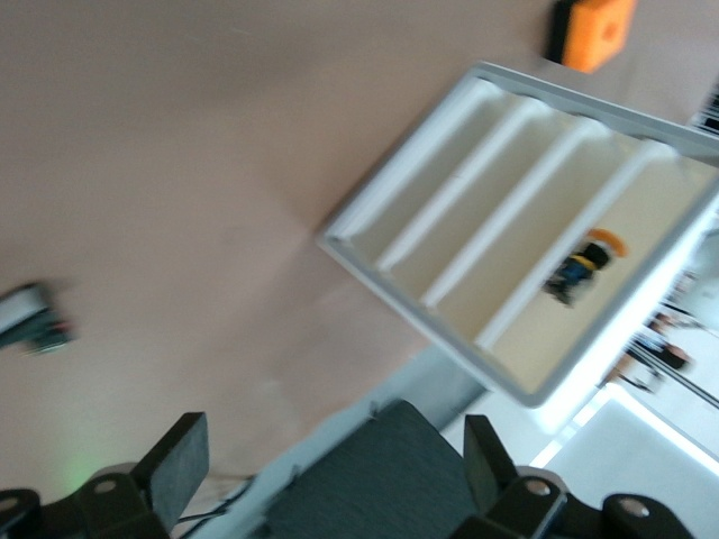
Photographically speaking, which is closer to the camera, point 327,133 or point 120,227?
point 120,227

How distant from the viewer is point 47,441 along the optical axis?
434mm

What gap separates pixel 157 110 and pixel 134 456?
0.424 metres

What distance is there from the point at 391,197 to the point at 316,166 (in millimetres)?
104

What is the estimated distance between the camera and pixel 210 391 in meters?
0.551

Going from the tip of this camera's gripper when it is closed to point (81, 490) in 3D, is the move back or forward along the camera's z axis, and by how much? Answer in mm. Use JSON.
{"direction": "back", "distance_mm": 60}

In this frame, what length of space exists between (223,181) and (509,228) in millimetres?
281

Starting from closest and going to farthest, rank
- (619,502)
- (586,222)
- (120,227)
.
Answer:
(619,502) < (120,227) < (586,222)

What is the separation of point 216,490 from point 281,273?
1.408ft

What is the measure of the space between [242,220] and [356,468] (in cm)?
82.9

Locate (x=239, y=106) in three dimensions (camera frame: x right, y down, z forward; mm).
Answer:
(-103, -140, 361)

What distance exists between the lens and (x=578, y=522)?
0.326 ft

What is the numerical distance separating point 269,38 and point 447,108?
0.769 feet

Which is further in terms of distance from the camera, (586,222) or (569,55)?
(569,55)

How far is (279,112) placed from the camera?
38.7cm

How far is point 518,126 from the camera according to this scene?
47.1 centimetres

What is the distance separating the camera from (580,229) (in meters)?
0.388

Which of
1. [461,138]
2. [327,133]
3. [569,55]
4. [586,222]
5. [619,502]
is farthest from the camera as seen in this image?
[569,55]

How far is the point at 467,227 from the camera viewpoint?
0.457 m

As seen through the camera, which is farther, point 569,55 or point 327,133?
point 569,55

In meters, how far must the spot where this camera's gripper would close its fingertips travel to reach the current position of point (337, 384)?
0.615

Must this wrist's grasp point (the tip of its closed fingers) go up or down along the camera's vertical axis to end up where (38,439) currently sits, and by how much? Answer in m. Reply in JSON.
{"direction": "down", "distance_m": 0.101}

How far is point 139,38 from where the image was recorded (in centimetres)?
29.0

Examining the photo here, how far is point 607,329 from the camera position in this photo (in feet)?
1.185

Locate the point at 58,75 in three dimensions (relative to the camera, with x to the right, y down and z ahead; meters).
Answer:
(-0.193, -0.126, 0.274)

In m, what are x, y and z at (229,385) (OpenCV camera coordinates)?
(-0.175, 0.146, 0.570)

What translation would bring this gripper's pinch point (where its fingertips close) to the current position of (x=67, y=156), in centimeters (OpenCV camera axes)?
(-19.6, -14.5, 13.8)
